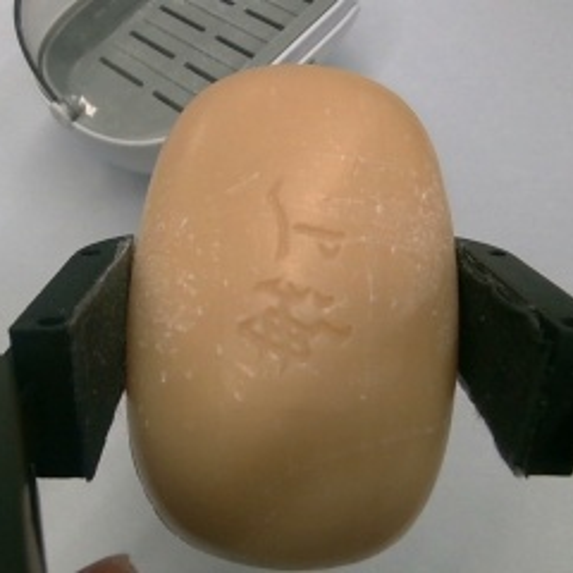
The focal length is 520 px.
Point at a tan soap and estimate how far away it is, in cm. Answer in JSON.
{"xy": [292, 294], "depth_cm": 8.0}
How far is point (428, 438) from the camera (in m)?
0.09
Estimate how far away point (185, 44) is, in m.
0.20
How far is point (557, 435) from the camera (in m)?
0.08
